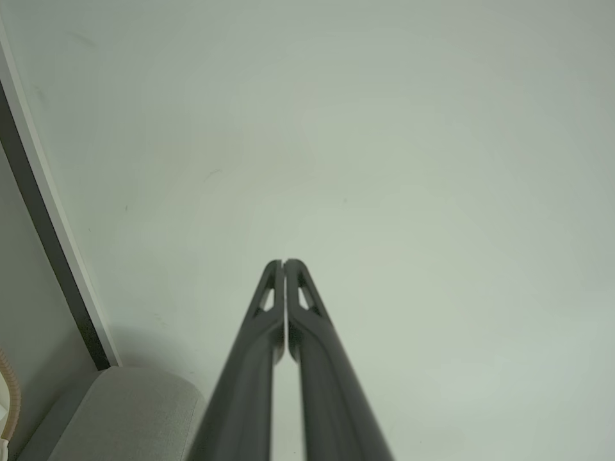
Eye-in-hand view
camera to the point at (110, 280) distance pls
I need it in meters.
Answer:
0.660m.
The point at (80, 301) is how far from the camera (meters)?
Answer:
0.678m.
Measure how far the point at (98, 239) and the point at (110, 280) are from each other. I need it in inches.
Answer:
4.2in.
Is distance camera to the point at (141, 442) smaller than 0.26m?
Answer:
No.
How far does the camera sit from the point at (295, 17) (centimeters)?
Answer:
46.3cm.
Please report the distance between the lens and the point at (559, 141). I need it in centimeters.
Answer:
56.9cm.
